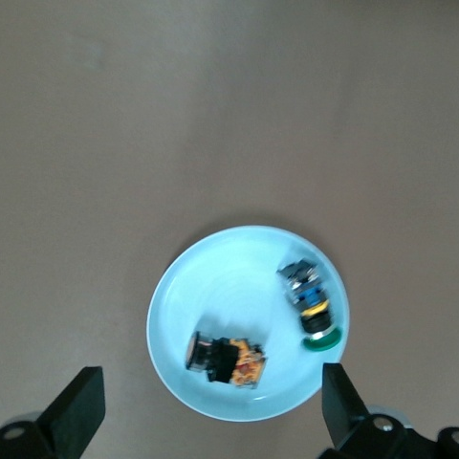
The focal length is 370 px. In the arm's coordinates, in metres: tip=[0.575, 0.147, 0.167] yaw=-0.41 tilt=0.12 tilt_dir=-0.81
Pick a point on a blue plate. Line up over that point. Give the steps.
Blue plate: at (221, 291)
Where the gripper would land: (205, 275)
Error right in the image ≈ 0.014 m
Error up in the image ≈ -0.016 m
Image right, in the arm's axes = (cos(yaw), sin(yaw)) = (cos(-0.41), sin(-0.41)) = (0.917, -0.399)
Image up, in the arm's axes = (-sin(yaw), cos(yaw)) = (0.399, 0.917)
Move = error right * image right + error up * image up = 0.014 * (0.917, -0.399) + (-0.016) * (0.399, 0.917) = (0.006, -0.020) m
Goal = tip + move = (0.575, 0.147) + (0.006, -0.020) = (0.581, 0.127) m
Length of the move = sqrt(0.006^2 + (-0.020)^2) = 0.021 m
Lined up before the move (within 0.02 m)? 0.021 >= 0.02, so no
